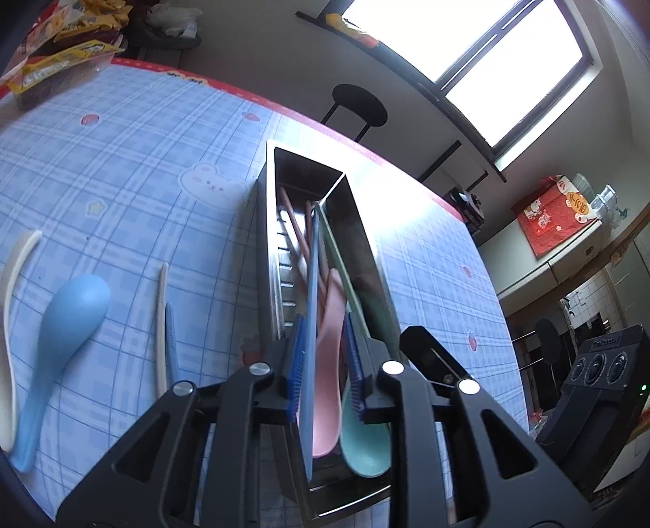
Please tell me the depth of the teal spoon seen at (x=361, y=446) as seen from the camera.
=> 4.8 inches
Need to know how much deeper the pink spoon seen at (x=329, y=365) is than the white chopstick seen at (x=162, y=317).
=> 1.2 inches
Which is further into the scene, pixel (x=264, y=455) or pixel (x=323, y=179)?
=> pixel (x=323, y=179)
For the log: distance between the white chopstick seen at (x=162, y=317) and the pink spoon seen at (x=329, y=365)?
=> 4.2 inches
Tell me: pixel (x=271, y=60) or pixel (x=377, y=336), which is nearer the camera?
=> pixel (x=377, y=336)
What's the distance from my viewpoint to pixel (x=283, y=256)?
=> 8.0 inches
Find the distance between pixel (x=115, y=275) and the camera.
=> 4.6 inches
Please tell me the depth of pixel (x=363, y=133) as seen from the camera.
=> 36.3 inches
